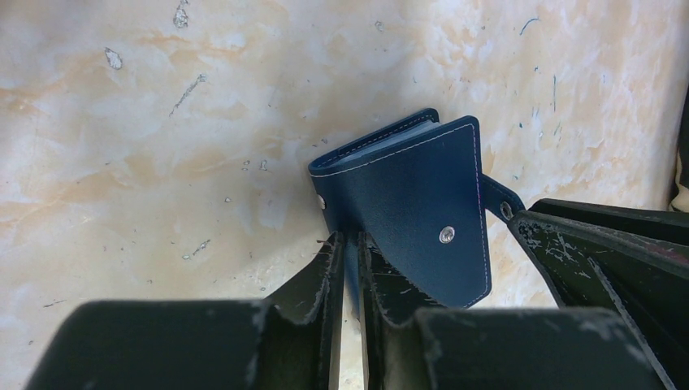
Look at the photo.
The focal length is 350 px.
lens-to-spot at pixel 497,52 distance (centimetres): 19.5
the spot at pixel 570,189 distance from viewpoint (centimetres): 27.8
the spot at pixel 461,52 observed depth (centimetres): 18.0
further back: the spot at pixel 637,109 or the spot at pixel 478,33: spot at pixel 637,109
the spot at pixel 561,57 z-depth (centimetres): 22.8
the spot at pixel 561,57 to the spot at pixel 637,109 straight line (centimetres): 14.3
